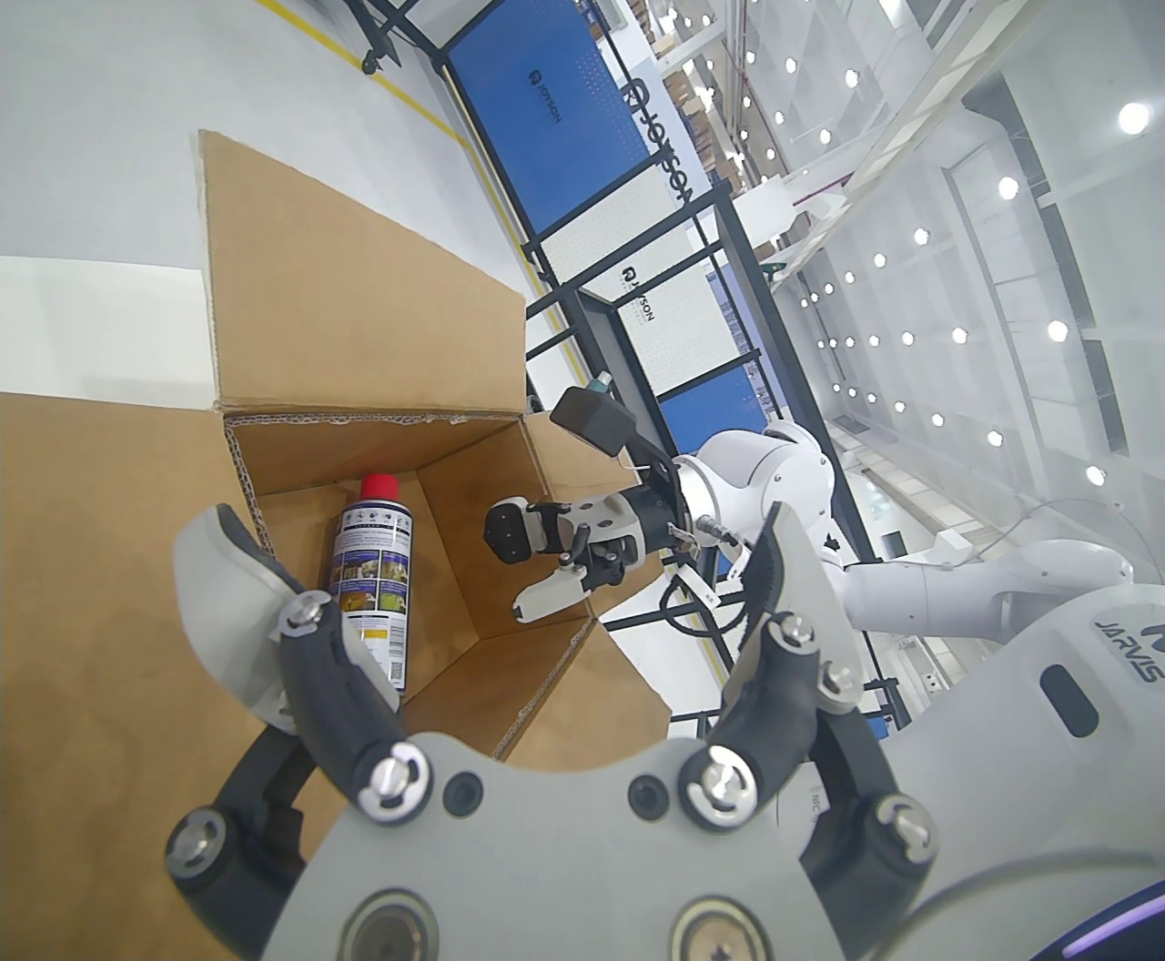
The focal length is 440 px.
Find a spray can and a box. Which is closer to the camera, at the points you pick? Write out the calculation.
Spray can: pixel (369, 579), depth: about 33.6 cm
Box: pixel (361, 351), depth: about 25.6 cm
Compare the depths: 25.6 < 33.6
Answer: box
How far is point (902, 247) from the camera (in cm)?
440.7
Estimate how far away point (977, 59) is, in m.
2.754
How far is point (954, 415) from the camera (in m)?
4.706
